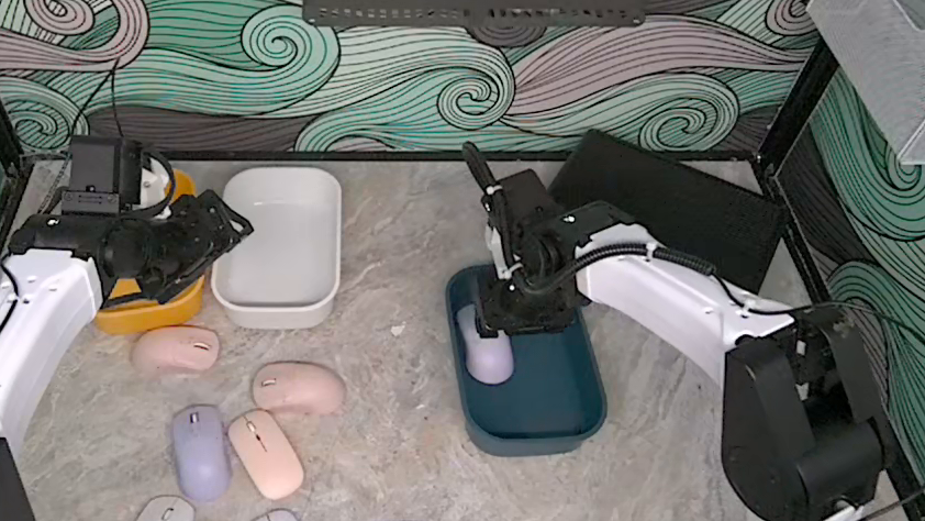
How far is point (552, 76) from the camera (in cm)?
118.0
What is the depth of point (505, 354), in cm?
98.8
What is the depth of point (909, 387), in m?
0.974
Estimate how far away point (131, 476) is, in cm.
91.3
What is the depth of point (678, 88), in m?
1.196
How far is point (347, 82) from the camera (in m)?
1.178
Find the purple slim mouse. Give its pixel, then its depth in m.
(202, 453), 0.906 m
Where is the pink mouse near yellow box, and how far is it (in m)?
(158, 348), 0.996 m
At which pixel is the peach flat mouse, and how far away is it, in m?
(256, 441), 0.916 m
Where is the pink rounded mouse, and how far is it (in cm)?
(296, 389), 95.3 cm
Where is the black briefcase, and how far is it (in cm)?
(722, 221), 109.1 cm
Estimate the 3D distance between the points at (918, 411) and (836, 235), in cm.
26.3
